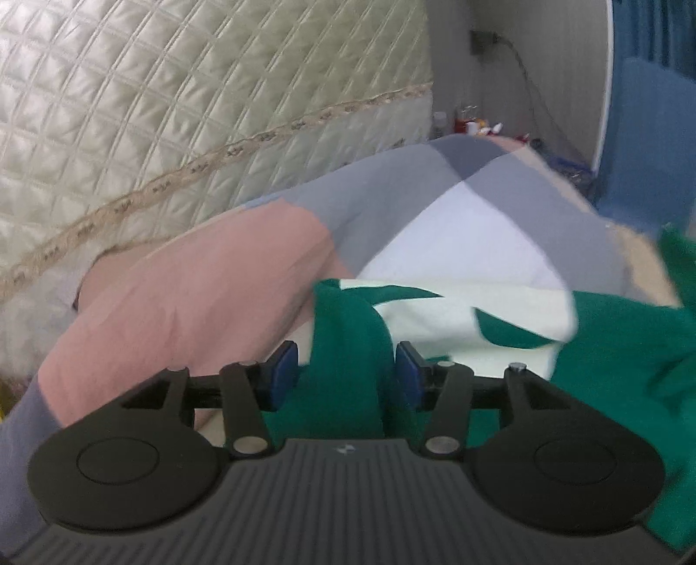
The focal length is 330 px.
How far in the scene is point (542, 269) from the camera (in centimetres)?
30.5

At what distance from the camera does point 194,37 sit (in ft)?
1.050

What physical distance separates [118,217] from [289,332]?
11.95 inches

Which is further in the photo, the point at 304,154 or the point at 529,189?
the point at 304,154

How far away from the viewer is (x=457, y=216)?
0.325 metres

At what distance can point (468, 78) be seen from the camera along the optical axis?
964 mm

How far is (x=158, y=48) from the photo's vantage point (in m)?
0.293

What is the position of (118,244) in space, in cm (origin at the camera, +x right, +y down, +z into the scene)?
(-31.0, -4.5, 35.7)

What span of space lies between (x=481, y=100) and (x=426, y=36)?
491 mm

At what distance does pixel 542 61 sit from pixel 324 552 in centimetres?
127.6

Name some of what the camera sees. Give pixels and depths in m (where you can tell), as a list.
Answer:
- cream panel (456, 312)
- green garment (618, 348)
- quilted cream headboard (175, 108): 0.350 m

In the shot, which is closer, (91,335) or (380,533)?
(380,533)

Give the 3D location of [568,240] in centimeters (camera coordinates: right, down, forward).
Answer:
(26.4, -4.5, 33.3)

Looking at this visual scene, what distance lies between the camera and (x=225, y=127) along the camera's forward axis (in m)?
0.418

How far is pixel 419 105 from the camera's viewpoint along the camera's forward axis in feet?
2.432

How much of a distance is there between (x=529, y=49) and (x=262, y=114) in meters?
0.993

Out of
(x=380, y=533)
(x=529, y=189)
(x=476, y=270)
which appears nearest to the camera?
(x=380, y=533)

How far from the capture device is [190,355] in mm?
202
